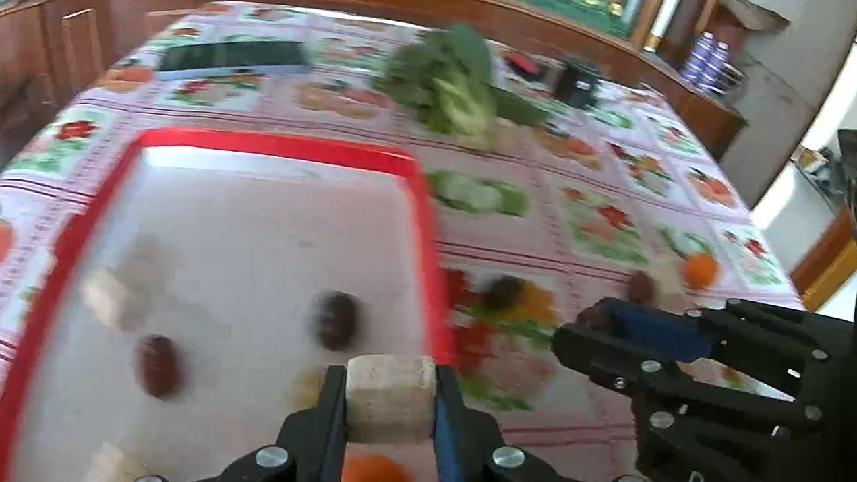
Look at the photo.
Prompt: Does the small orange at (698, 266) miss out on being the more distant of it and the dark fruit at (335, 318) from the lens?
Response: no

Prompt: Would a person facing the camera see the small orange at (698, 266) to the left of the dark fruit at (335, 318)?
Response: yes

Prompt: Is the pixel column number of the fruit-print cloth at (568, 212) higher than that of the image's centre column?
Response: yes

Prompt: Would a person facing the camera need to reach to their right to get the fruit-print cloth at (568, 212)?
Response: no

Prompt: With x increasing to the right across the image, is the x-coordinate of the dark fruit at (335, 318) less than that of the small orange at (698, 266)?
Response: yes

